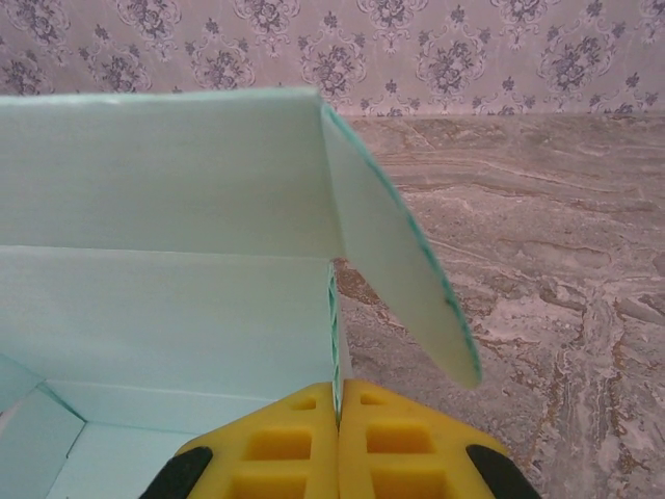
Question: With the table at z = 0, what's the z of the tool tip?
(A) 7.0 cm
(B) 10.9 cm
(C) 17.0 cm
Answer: B

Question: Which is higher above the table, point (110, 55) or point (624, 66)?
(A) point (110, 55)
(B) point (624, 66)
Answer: A

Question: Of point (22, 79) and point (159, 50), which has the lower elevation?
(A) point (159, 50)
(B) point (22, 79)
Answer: B

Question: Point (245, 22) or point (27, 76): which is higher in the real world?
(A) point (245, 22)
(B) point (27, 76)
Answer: A

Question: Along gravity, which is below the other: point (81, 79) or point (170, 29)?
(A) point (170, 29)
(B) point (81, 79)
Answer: B

